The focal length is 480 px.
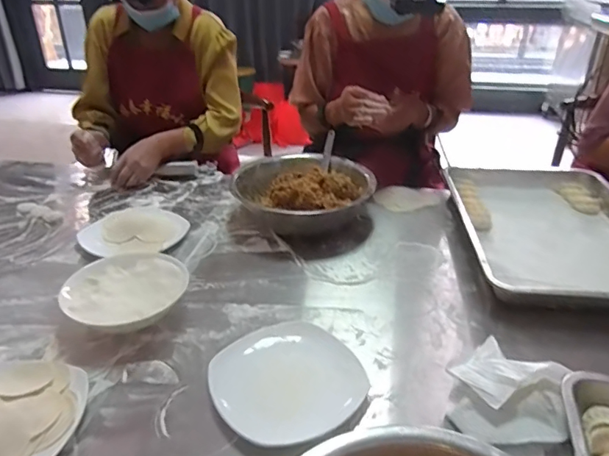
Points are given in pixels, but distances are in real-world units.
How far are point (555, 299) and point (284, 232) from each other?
1.499 feet

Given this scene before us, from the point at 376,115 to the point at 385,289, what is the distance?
0.370 metres

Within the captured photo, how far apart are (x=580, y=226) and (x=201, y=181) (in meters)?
0.794

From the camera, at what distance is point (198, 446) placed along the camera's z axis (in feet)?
1.697

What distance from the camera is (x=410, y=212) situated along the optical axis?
0.981 m

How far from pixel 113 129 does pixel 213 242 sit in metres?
0.540

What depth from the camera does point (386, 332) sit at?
0.671m

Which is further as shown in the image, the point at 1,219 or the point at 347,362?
the point at 1,219

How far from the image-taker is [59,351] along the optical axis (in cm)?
63.9

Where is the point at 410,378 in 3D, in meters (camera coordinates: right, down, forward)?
(0.132, 0.188, 0.600)

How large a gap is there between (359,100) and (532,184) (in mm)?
427

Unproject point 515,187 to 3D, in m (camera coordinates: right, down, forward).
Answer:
(0.456, -0.086, 1.035)

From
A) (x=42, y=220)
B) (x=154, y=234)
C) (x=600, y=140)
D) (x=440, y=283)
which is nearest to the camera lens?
(x=440, y=283)

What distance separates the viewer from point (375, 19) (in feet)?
3.503

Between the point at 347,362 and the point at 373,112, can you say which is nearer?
the point at 347,362

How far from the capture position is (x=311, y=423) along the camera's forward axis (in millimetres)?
535

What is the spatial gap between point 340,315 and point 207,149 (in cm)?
62.3

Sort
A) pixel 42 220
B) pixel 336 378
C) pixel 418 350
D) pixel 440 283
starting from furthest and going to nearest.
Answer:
pixel 42 220
pixel 440 283
pixel 418 350
pixel 336 378

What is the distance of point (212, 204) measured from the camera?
1.022 m

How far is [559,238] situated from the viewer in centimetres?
87.5

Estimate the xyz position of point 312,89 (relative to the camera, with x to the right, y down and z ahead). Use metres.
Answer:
(0.020, -0.335, 1.162)

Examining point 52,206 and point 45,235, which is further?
point 52,206

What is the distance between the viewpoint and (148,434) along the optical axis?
0.529 m
